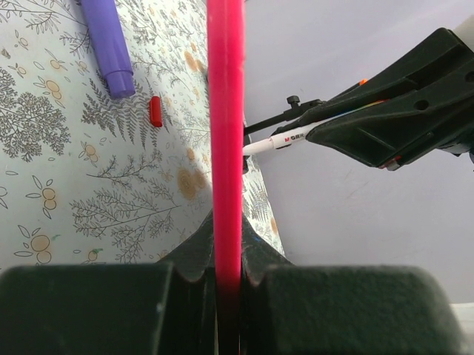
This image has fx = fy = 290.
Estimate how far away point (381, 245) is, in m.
0.680
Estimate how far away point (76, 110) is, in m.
0.258
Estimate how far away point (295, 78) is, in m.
0.755
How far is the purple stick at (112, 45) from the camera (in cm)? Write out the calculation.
True size ≈ 3.1 cm
Edge pixels: (95, 51), (125, 42)
Size in the image = √((125 − 95)² + (51 − 42)²) = 31 px
Distance from the camera = focal length × true size ÷ size in the image = 290 × 3.1 ÷ 31 = 29.0 cm
